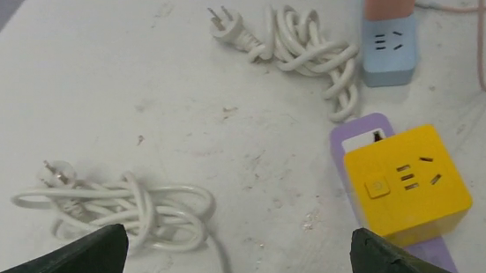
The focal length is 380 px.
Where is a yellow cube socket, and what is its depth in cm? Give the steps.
Position in the image: (412, 194)
Edges: (360, 205), (457, 171)
Size in pixels = √((457 - 360)² + (205 - 171)²) = 103 px
Real size ≈ 5.9 cm
Depth = focal length · real size / size in pixels = 380 · 5.9 / 103 = 21.8 cm
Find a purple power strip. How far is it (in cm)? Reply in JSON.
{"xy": [432, 251], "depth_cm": 27.1}
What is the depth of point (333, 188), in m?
0.332
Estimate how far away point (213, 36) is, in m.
0.408
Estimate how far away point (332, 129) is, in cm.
34.7
